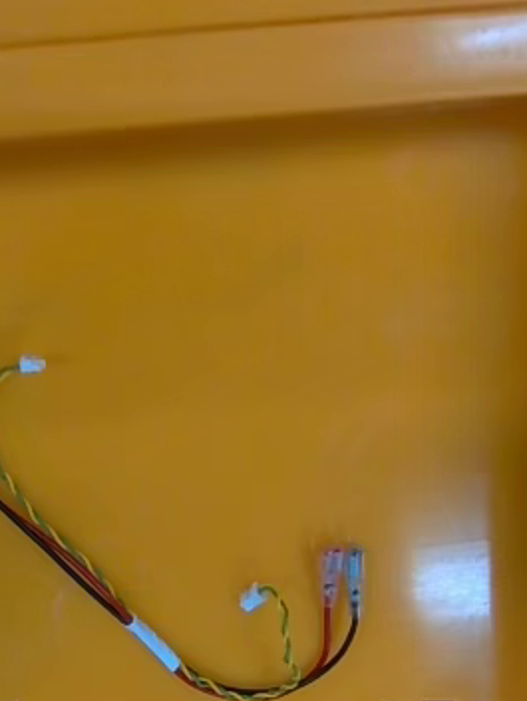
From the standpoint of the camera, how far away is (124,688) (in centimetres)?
25.5

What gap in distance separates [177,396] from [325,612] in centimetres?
9.1

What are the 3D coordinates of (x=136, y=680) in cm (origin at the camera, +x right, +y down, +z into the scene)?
(-4.2, 10.8, 25.5)

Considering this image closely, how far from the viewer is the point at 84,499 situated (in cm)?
23.0

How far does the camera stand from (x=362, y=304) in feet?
0.736

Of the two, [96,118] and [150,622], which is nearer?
[96,118]

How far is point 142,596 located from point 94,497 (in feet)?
0.126

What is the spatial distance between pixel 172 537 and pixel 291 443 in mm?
47

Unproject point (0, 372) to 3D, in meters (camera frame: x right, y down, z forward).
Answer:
(-0.072, 0.006, 0.211)

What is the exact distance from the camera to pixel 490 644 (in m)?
0.273

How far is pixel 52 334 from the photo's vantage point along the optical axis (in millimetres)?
212

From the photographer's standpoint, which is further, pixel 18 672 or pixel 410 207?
pixel 18 672

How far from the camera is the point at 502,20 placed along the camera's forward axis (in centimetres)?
14.1

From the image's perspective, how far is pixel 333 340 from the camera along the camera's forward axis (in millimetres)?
227

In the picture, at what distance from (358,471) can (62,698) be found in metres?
0.123

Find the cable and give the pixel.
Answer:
[154, 646]

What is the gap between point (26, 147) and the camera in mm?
196

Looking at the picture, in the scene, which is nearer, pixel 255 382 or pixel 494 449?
pixel 255 382
